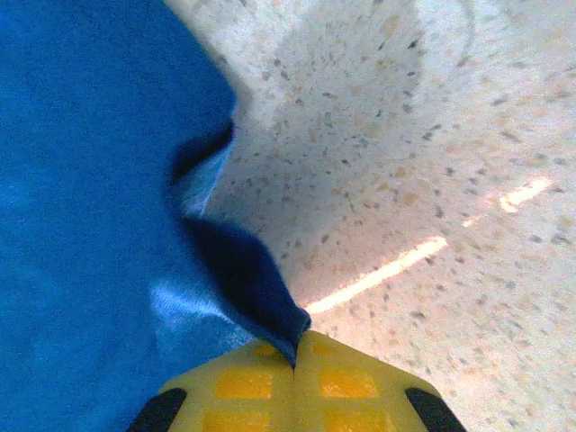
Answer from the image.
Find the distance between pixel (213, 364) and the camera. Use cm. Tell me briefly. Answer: Somewhere near 7.2 centimeters.
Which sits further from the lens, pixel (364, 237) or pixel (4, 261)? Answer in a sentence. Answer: Pixel (4, 261) sits farther back.
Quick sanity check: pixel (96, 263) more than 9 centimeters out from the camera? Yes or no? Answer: yes
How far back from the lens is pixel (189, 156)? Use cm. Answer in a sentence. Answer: Its depth is about 11.3 centimeters.
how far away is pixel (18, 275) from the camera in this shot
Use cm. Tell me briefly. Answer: Somewhere near 14.4 centimeters.
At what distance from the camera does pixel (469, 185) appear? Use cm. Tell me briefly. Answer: About 10.1 centimeters.
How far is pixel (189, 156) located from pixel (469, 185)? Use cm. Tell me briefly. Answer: Close to 8.5 centimeters.
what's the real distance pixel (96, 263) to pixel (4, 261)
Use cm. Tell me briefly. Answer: Straight line: 3.9 centimeters.
